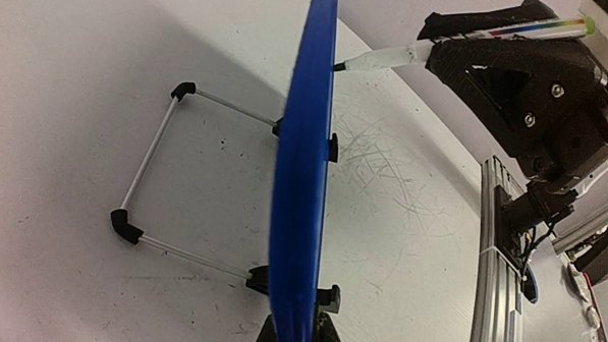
If we only count the gripper's forward direction, how far is the marker at <415, 53> from the fingertips? Round it.

About 8 centimetres

Test item: indicate whether the marker at <415, 53> is located left or right of the gripper.

Right

The distance from the gripper fingertips to the blue strip at <301, 165> is what? Round it.

About 6 centimetres

In the hand cam, gripper up or down to aim squarely at the marker at <415, 53>?

Up

